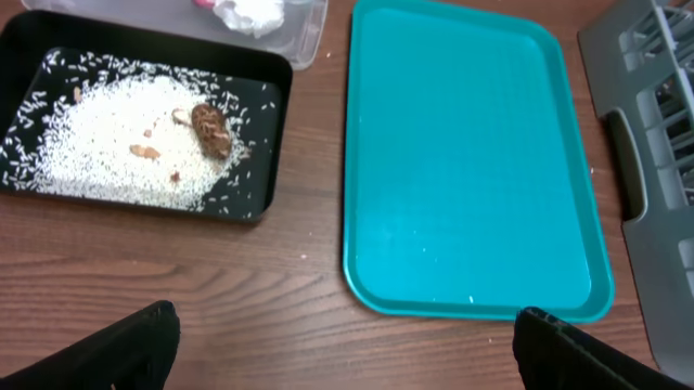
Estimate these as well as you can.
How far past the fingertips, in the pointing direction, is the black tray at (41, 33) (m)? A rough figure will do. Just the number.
0.31
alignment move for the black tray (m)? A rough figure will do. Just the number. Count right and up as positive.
(-0.31, +0.07)
